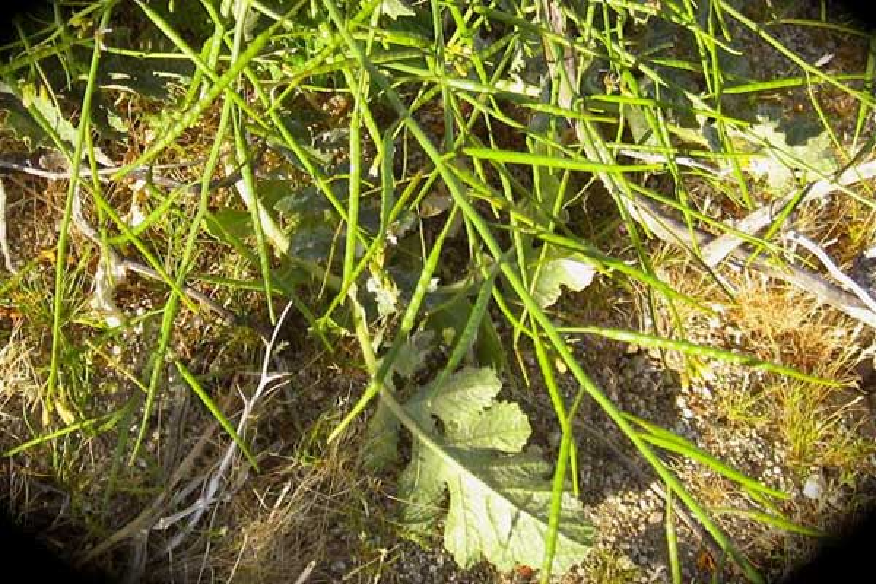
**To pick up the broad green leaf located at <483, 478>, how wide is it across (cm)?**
It's about 7 centimetres across.

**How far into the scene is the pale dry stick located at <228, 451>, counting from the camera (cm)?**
The pale dry stick located at <228, 451> sits about 68 centimetres away.

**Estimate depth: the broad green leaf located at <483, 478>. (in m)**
About 0.68 metres.

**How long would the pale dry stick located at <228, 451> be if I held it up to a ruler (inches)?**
I'd put the pale dry stick located at <228, 451> at 5 inches.

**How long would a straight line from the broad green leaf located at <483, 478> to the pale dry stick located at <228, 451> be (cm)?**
Somewhere around 12 centimetres.

